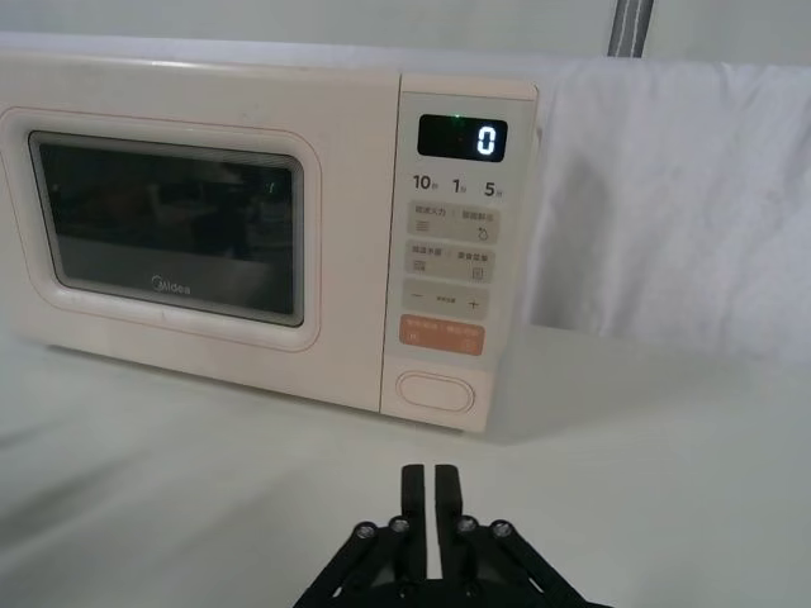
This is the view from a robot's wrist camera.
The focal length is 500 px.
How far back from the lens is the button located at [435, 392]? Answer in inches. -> 14.4 inches
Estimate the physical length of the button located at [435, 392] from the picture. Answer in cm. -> 5.7 centimeters
